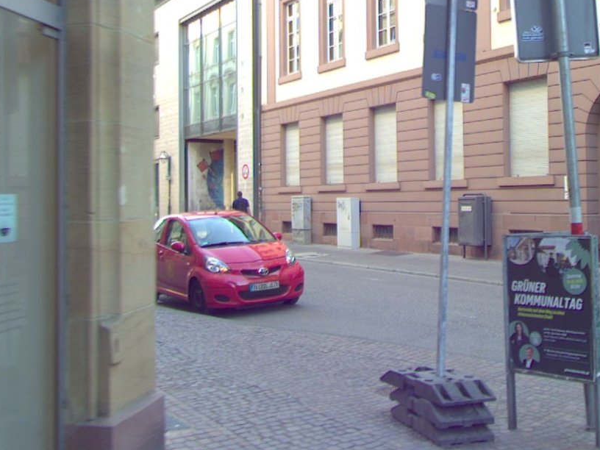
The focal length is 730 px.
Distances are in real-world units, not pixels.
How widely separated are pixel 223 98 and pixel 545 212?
18.0 m

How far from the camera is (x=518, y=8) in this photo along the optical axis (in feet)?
15.2

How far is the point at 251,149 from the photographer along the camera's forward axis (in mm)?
28003

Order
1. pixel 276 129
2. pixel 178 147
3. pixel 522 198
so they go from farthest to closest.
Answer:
pixel 178 147 → pixel 276 129 → pixel 522 198

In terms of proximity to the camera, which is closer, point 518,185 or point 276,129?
point 518,185

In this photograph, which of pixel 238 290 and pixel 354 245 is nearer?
pixel 238 290

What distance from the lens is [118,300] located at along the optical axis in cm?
1156

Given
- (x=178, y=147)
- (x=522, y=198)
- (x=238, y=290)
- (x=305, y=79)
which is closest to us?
(x=238, y=290)

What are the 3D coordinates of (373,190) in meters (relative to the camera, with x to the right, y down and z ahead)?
(2.18, -0.98, 21.30)

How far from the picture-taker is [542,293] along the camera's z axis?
11.8m

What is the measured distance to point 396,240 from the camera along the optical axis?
20337mm

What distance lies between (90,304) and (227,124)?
2033 cm

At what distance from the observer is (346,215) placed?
2182cm

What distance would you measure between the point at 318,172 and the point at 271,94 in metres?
4.16

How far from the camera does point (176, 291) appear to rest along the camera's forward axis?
1141 centimetres

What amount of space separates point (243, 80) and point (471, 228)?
14.2 meters

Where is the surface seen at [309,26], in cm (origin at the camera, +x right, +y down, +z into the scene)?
(37, -639, 2412)

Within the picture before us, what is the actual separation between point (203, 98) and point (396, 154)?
14.4 metres

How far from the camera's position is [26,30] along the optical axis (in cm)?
354

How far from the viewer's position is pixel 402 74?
64.1ft

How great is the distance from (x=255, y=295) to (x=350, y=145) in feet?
40.9

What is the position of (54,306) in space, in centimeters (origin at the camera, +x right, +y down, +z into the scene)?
(-345, 110, 1073)

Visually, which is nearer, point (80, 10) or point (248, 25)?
point (80, 10)
